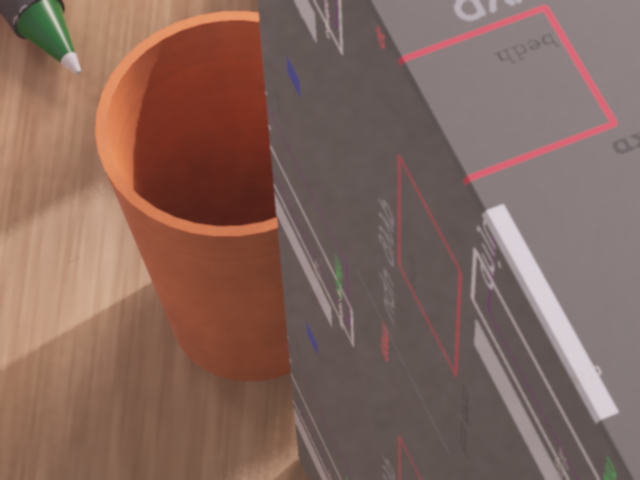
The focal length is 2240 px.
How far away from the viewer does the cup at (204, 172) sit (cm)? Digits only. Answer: 66.5
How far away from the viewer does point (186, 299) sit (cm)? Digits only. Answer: 62.8
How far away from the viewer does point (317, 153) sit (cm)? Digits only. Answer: 46.9
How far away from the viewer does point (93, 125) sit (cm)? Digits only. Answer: 72.5
